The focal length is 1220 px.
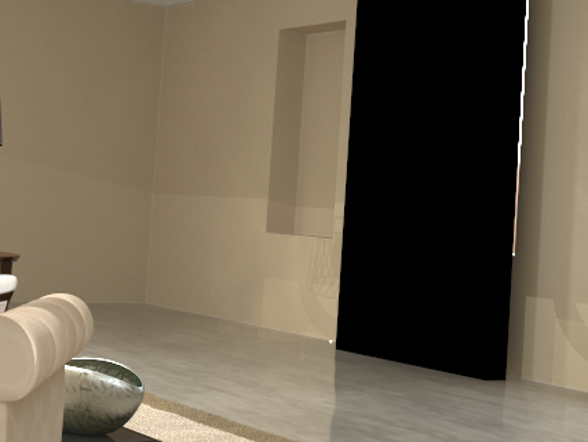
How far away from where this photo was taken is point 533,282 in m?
6.11

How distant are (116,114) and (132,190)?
578 mm

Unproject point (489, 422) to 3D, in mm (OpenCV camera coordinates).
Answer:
(744, 764, 4729)

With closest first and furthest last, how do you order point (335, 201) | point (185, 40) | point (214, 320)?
point (335, 201) → point (214, 320) → point (185, 40)

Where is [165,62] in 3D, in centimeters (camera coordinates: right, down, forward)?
(-97, -119, 911)

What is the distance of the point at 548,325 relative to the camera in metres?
6.02

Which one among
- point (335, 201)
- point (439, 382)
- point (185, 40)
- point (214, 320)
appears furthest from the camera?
point (185, 40)

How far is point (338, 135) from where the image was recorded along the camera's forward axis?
778 centimetres

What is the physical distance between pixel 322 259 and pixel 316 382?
2.02 m

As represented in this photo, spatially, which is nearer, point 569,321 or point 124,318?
point 569,321

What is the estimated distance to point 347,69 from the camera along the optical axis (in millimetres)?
7362

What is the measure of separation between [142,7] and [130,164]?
1.18m

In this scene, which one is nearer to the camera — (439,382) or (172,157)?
(439,382)

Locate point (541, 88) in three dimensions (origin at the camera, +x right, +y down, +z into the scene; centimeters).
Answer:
(124, -66, 611)

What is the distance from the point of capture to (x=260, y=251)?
7.99 m

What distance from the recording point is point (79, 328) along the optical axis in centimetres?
230

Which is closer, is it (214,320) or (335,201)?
(335,201)

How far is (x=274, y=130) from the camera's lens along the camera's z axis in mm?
7969

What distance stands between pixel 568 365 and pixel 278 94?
2923 mm

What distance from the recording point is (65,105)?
8690mm

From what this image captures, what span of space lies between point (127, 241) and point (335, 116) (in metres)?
2.11

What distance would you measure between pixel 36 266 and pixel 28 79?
1.32 m

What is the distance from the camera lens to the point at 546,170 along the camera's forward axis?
6075mm
